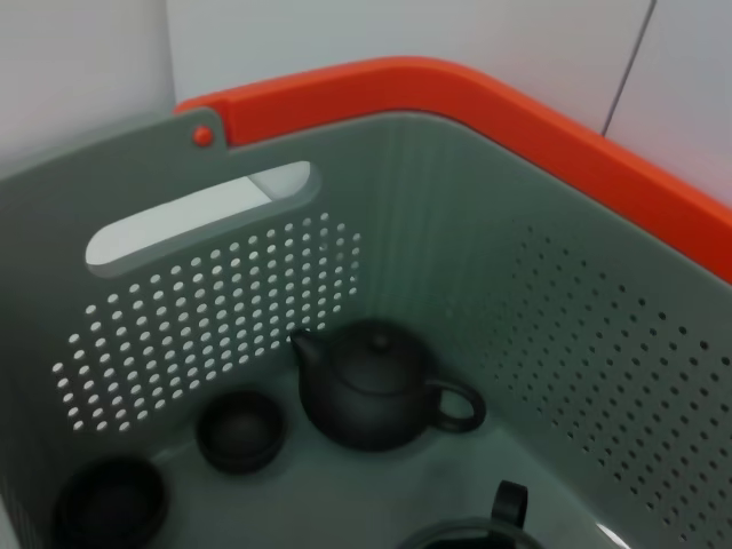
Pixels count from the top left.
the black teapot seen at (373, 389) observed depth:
37.9 centimeters.
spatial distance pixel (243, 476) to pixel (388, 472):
7.9 centimeters.
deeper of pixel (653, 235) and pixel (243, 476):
Pixel (243, 476).
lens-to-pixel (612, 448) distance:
35.3 centimeters.
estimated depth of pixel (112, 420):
35.3 centimeters.
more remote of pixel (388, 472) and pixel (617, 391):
Pixel (388, 472).
